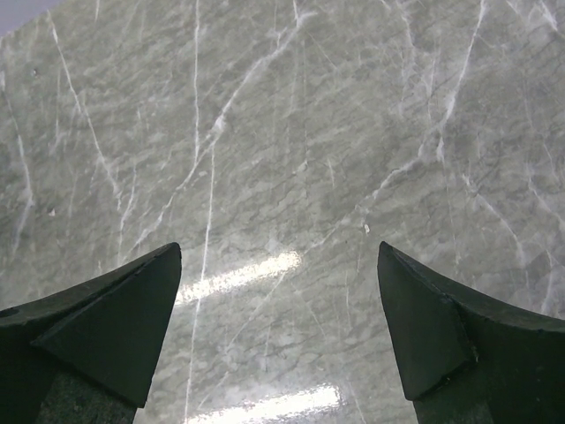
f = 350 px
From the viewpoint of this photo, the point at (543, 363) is 5.1 cm away.
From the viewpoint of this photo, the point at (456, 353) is 7.7 cm away.
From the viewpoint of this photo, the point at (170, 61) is 39.6 cm away.
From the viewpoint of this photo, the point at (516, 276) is 26.6 cm away.
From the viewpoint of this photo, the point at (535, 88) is 28.4 cm away.
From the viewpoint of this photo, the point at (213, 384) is 31.9 cm away.
